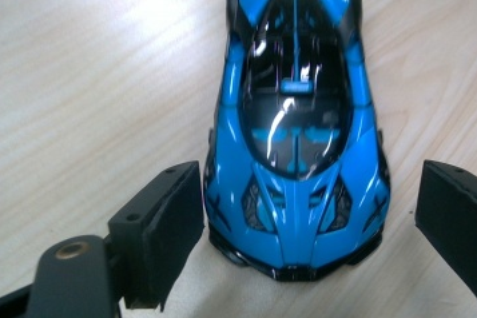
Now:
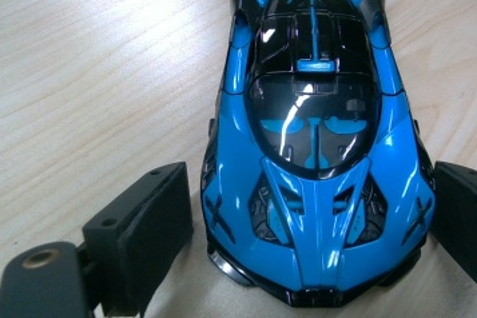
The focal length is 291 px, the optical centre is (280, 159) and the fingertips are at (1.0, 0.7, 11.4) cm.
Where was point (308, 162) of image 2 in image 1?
[290, 166]
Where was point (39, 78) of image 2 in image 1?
[58, 86]
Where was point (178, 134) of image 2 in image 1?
[181, 137]
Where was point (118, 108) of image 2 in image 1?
[128, 114]
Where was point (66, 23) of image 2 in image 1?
[77, 33]
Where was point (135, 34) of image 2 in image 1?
[140, 44]
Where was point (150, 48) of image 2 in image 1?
[154, 57]
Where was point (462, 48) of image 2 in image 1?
[434, 58]
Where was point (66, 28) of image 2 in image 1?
[78, 38]
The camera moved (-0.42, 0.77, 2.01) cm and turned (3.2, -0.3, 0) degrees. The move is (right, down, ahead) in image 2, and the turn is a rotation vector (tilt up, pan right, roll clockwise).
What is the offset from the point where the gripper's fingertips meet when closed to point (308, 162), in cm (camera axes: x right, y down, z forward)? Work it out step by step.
In image 1: (290, 166)
Lens distortion: small
With the camera's turn undone = (290, 166) rotated by (-3.2, 0.3, 0) degrees = (292, 182)
Disparity in y = 182 - 162 = 20 px
Pixels from centre = 182 - 159 = 23 px
Depth = (focal length * move down - pixels from centre * move ahead) / disparity = (291 * 0.77 - 23 * 2.01) / 20 = (224.07 - 46.23) / 20 = 177.84 / 20 = 8.9 cm
Right of the camera = (x - centre x) * depth / focal length = (308 - 280) * 8.9 / 291 = 0.9 cm
Down from the camera = (y - centre y) * depth / focal length = (162 - 159) * 8.9 / 291 = 0.1 cm
From the fingertips = (right, down, depth) - fingertips = (0.9, 0.1, 8.9) - (1.0, 0.7, 11.4) = (-0.1, -0.6, -2.5) cm
Is that point where the fingertips would close? maybe
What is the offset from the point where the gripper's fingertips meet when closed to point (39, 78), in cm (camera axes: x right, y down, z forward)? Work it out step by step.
In image 1: (58, 86)
Lens distortion: small
With the camera's turn undone = (58, 86) rotated by (-3.2, 0.3, 0) degrees = (63, 103)
Disparity in y = 103 - 78 = 25 px
Pixels from centre = 103 - 159 = -56 px
Depth = (focal length * move down - pixels from centre * move ahead) / disparity = (291 * 0.77 - (-56) * 2.01) / 25 = (224.07 - (-112.56)) / 25 = 336.63 / 25 = 13.5 cm
Right of the camera = (x - centre x) * depth / focal length = (39 - 280) * 13.5 / 291 = -11.2 cm
Down from the camera = (y - centre y) * depth / focal length = (78 - 159) * 13.5 / 291 = -3.8 cm
From the fingertips = (right, down, depth) - fingertips = (-11.2, -3.8, 13.5) - (1.0, 0.7, 11.4) = (-12.2, -4.5, 2.1) cm
Is that point where the fingertips would close? no
